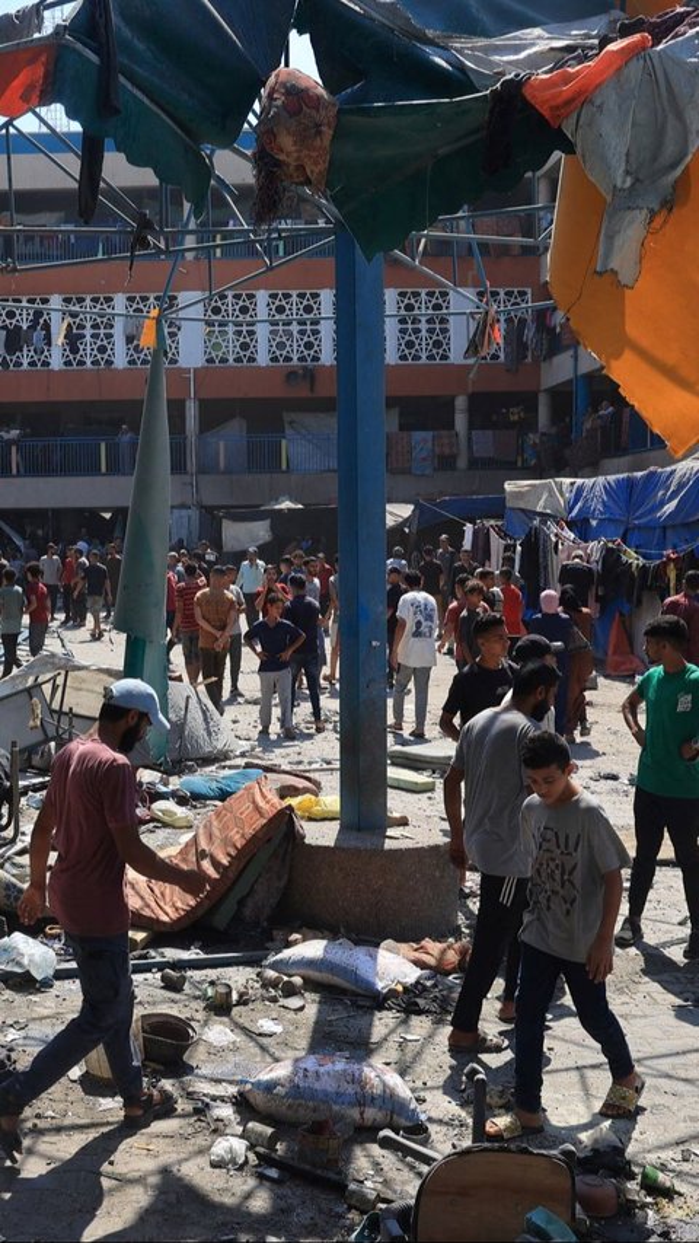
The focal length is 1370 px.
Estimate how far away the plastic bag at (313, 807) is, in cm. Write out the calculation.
Edges: (286, 803), (339, 806)
True size ≈ 32.5 cm
Apparent size = √((339 − 286)² + (806 − 803)²) = 53 px
Depth = focal length × true size ÷ apparent size = 1370 × 32.5 ÷ 53 = 840.1 cm
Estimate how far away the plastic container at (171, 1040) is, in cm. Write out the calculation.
Edges: (167, 1012), (167, 1069)
True size ≈ 22.3 cm
Apparent size = 1069 − 1012 = 57 px
Depth = focal length × true size ÷ apparent size = 1370 × 22.3 ÷ 57 = 536.0 cm
